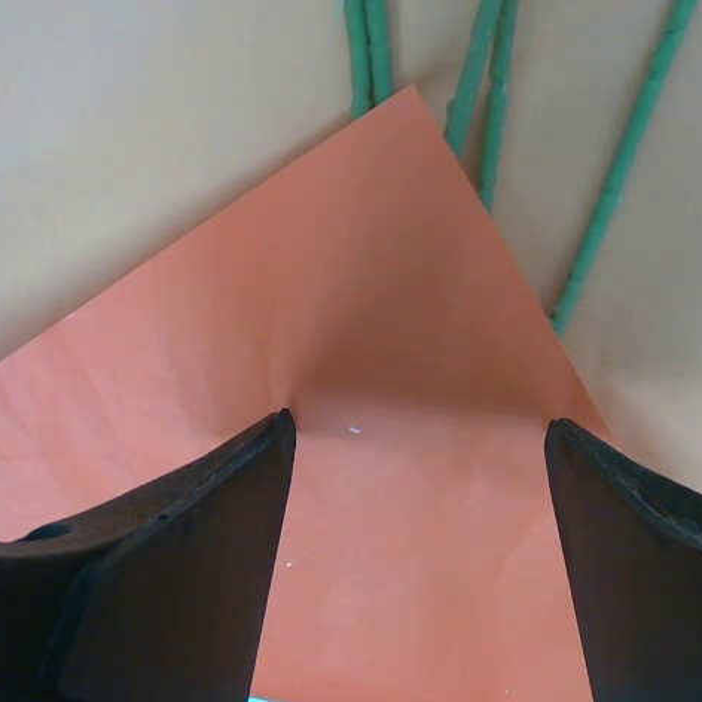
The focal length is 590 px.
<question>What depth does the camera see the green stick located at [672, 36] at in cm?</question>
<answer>I'd estimate 13.1 cm.</answer>
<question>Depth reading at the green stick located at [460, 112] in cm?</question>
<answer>The depth is 13.7 cm.</answer>
